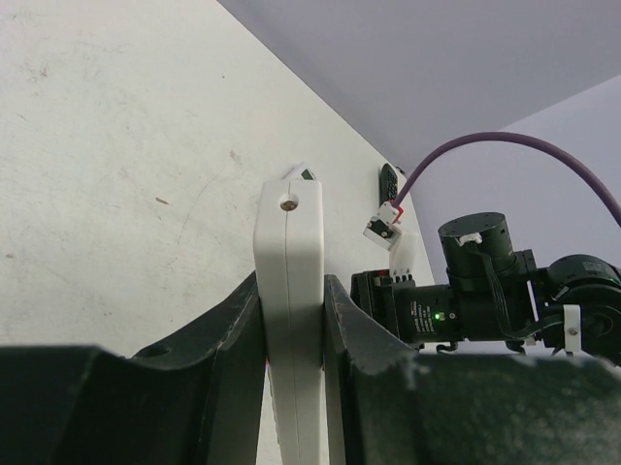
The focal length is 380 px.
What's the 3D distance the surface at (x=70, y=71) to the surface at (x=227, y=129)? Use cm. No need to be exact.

17

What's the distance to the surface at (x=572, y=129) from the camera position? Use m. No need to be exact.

0.82

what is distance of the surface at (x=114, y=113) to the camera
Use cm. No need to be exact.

32

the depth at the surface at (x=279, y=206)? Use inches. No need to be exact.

4

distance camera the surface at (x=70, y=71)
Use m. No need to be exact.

0.30

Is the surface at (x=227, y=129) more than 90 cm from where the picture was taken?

no

